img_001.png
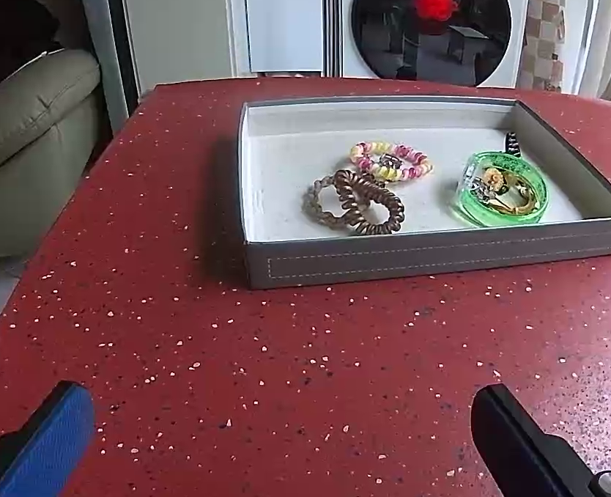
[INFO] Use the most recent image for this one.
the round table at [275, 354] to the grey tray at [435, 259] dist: 0.115 m.
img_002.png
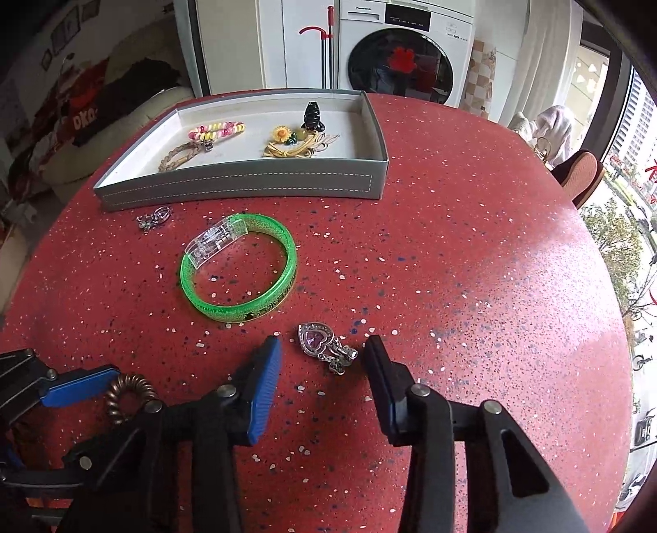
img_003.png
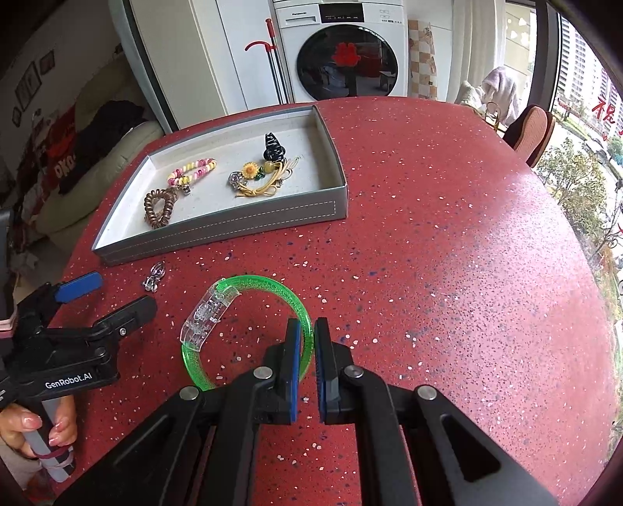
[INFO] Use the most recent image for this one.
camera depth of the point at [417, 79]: 0.883 m.
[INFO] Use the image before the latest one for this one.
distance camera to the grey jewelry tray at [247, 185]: 0.185 m.
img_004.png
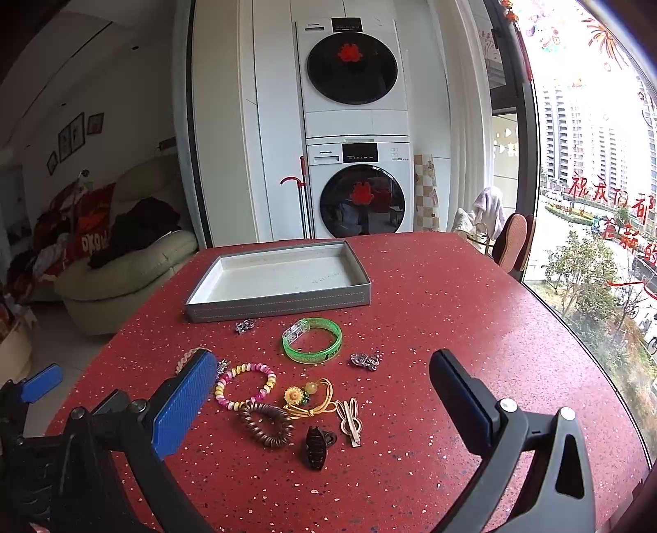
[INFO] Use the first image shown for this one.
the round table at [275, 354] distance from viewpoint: 0.238 m.
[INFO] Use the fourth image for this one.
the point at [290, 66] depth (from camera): 1.056 m.
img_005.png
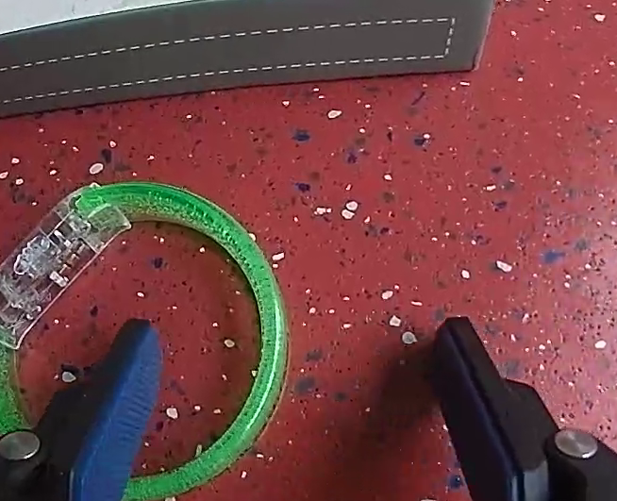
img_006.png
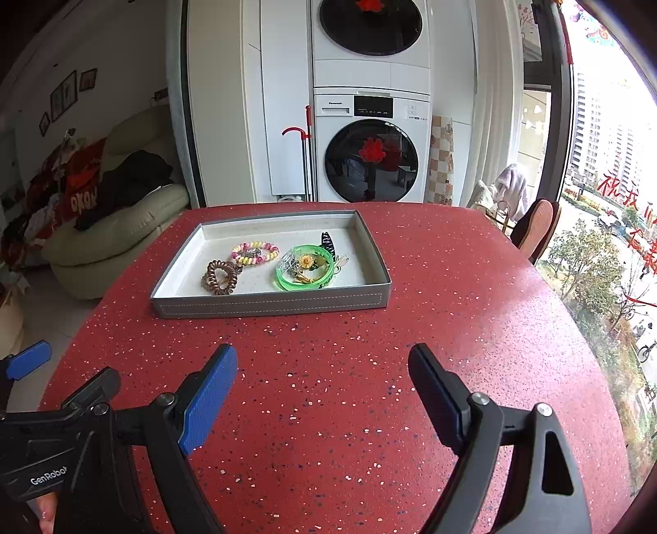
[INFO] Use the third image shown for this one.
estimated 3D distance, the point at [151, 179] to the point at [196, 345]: 0.337 m.
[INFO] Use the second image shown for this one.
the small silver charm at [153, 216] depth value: 0.181 m.
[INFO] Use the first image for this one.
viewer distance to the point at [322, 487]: 0.181 m.
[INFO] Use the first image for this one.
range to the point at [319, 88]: 0.538 m.
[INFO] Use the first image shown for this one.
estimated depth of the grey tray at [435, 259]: 0.273 m.
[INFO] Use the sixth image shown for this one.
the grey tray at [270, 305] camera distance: 0.276 m.
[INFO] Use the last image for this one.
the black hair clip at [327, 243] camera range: 0.359 m.
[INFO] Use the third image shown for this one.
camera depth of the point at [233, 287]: 0.135 m.
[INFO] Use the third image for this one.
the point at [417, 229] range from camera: 0.192 m.
